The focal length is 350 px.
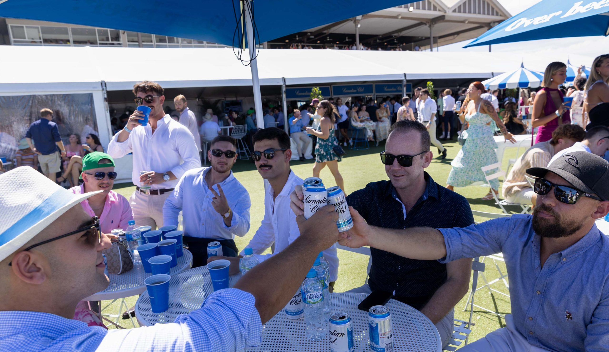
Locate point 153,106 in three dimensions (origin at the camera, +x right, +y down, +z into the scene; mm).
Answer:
(-1664, -769, 3868)

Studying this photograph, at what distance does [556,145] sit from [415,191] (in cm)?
285

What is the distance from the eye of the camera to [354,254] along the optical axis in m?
4.46

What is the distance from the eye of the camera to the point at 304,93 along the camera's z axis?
53.7ft

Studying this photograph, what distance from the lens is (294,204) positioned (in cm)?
172

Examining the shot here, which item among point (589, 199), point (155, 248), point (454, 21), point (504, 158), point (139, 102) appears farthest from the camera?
point (454, 21)

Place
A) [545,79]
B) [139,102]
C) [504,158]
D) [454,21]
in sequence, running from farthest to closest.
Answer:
[454,21]
[504,158]
[545,79]
[139,102]

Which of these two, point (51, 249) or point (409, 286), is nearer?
point (51, 249)

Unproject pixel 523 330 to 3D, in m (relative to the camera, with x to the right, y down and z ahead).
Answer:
(1.10, 0.78, 1.77)

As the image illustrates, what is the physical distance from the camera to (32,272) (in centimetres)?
102

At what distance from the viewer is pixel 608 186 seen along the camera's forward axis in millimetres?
1569

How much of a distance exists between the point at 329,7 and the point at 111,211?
9.52 feet

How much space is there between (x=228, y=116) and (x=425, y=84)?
13.3m

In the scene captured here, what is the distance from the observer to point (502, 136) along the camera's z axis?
24.1 feet

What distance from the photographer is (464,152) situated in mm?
6002

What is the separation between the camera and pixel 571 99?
16.1ft

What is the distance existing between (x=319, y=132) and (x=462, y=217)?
205 inches

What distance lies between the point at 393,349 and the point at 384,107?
1467 centimetres

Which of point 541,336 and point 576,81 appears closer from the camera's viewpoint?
point 541,336

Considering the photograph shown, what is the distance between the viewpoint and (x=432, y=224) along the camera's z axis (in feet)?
7.19

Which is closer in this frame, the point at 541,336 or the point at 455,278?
the point at 541,336

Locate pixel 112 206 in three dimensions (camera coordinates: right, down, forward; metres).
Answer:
(-1.74, 0.27, 3.18)

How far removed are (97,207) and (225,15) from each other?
2245 millimetres
